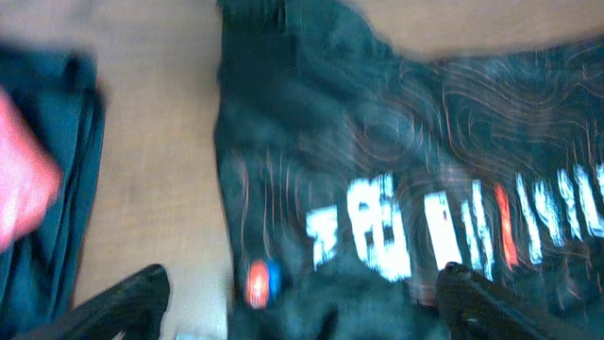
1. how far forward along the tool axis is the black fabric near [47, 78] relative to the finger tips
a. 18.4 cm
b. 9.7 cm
a. 18.4 cm
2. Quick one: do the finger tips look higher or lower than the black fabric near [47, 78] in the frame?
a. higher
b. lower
b. lower
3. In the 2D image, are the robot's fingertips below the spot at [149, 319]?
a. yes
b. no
b. no
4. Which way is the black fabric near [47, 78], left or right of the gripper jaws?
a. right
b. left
b. left
